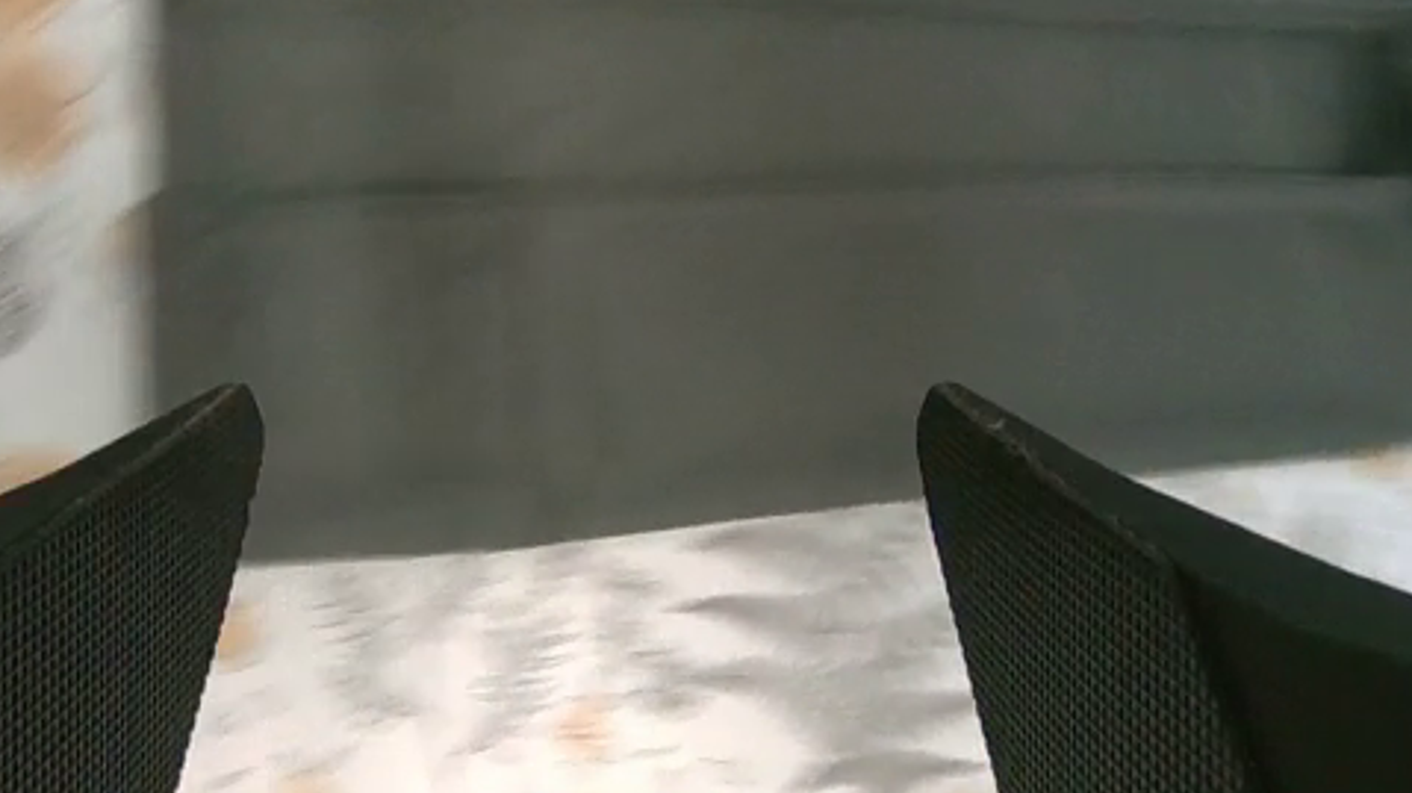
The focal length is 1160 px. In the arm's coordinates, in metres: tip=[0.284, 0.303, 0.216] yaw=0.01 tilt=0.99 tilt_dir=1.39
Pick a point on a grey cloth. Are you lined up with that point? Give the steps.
Grey cloth: at (676, 78)
Where the gripper would land, going straight down: (424, 388)
Gap right in the image ≈ 0.069 m
Gap up in the image ≈ 0.087 m
Image right, in the arm's axes = (cos(yaw), sin(yaw)) = (cos(0.01), sin(0.01)) = (1.000, 0.010)
Image up, in the arm's axes = (-sin(yaw), cos(yaw)) = (-0.010, 1.000)
Move = gap right × image right + gap up × image up = 0.069 × (1.000, 0.010) + 0.087 × (-0.010, 1.000) = (0.068, 0.088) m
Target = tip + move = (0.284, 0.303) + (0.068, 0.088) = (0.352, 0.391) m
Distance to move = √(0.068² + 0.088²) = 0.111 m
Lined up (within 0.02 m)? 0.111 ≥ 0.02, so no
